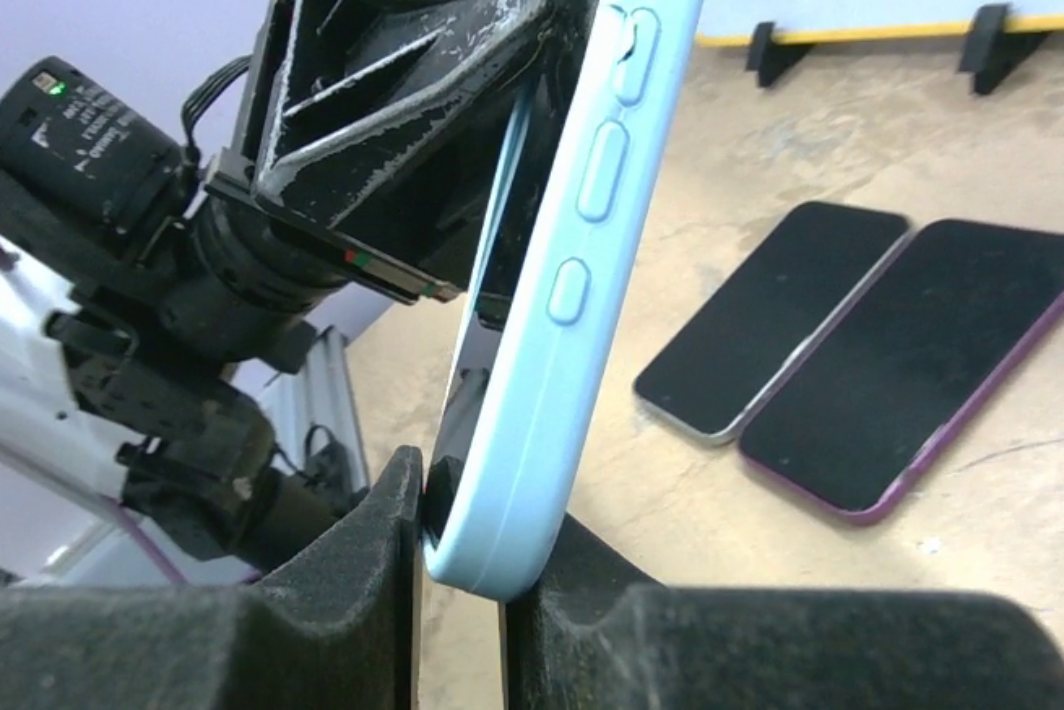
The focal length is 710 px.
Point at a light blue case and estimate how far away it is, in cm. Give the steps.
Pixel: (488, 556)
Edge pixels: (523, 270), (622, 302)
Size in the image = sqrt((622 - 523)^2 + (302 - 270)^2) = 104 px
True size ≈ 1.2 cm
Distance from the camera = focal length * true size / size in the image = 710 * 1.2 / 104 = 8.2 cm
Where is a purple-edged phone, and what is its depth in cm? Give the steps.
Pixel: (850, 431)
Edge pixels: (798, 492), (1025, 231)
Size in the image = sqrt((1025 - 798)^2 + (492 - 231)^2) = 346 px
True size ≈ 14.5 cm
Distance from the camera = focal length * true size / size in the image = 710 * 14.5 / 346 = 29.8 cm
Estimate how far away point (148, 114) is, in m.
0.576
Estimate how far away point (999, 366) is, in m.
0.262
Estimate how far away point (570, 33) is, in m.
0.134
